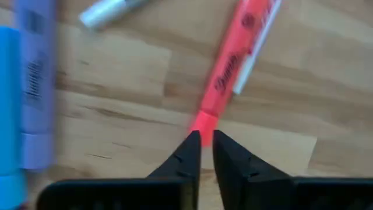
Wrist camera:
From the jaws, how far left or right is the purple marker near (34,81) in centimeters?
10.8 left
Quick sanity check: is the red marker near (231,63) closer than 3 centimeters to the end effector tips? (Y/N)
N
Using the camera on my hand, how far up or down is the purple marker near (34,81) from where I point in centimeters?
2.8 up
